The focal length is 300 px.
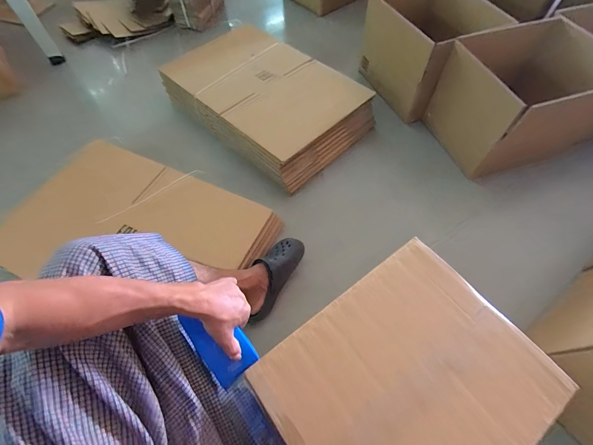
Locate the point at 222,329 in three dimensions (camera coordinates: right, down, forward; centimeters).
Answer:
(-11.3, 16.4, 46.6)

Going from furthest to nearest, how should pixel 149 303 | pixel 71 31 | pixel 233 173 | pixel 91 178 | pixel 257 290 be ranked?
1. pixel 71 31
2. pixel 91 178
3. pixel 233 173
4. pixel 257 290
5. pixel 149 303

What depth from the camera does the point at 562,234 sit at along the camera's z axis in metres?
1.444

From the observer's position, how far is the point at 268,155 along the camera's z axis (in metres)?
0.936

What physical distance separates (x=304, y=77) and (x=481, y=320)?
0.981 m

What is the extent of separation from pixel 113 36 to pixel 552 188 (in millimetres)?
2004

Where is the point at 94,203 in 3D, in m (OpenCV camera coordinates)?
(-0.773, -0.074, 1.164)

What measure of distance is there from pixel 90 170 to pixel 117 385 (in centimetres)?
96.4

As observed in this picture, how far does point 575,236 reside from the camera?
56.10 inches

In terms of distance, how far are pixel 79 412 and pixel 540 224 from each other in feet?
6.043

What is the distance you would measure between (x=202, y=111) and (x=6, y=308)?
925mm

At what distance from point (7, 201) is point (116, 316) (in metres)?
1.431

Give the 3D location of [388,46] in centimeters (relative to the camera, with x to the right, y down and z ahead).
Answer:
(34.5, -65.6, 113.8)

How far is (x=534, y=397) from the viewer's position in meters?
0.448

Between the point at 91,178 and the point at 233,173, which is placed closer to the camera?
the point at 233,173

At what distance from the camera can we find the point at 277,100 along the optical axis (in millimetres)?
1108

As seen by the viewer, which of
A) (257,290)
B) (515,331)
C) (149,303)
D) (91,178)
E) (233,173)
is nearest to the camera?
(149,303)

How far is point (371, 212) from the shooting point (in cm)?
92.2

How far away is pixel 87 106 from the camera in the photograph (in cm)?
125.0

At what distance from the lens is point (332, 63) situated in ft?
4.426

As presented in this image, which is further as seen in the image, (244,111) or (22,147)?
(22,147)

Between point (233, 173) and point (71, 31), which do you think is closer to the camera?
point (233, 173)

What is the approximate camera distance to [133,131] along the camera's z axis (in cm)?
126.0
